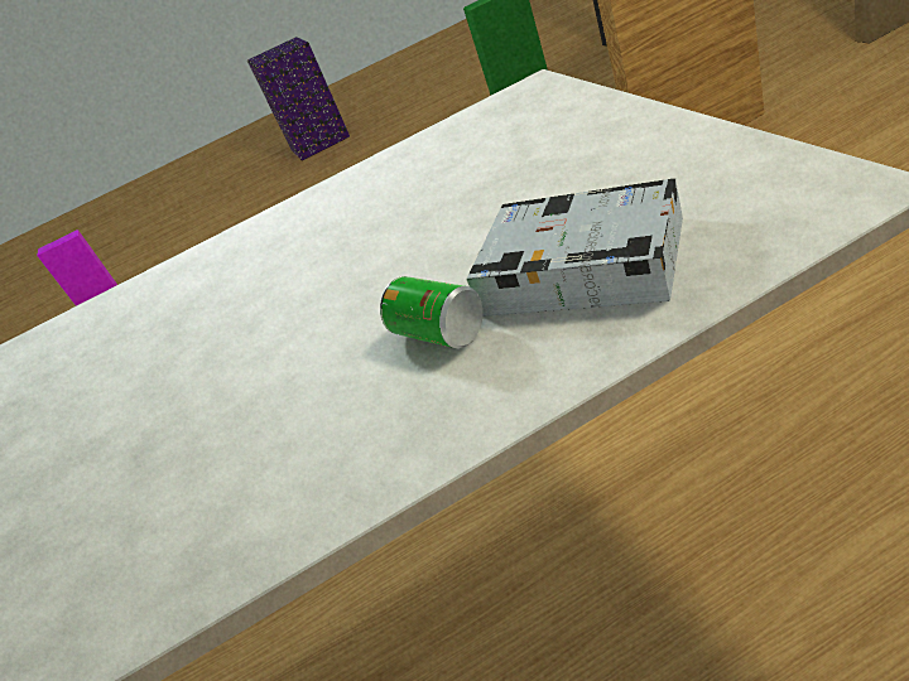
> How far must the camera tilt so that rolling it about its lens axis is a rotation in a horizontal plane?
~56°
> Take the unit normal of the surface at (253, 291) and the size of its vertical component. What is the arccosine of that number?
~0°
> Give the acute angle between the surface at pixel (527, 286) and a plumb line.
~0°
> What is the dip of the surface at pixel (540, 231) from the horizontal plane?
~0°
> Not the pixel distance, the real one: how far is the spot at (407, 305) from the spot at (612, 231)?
~26 cm
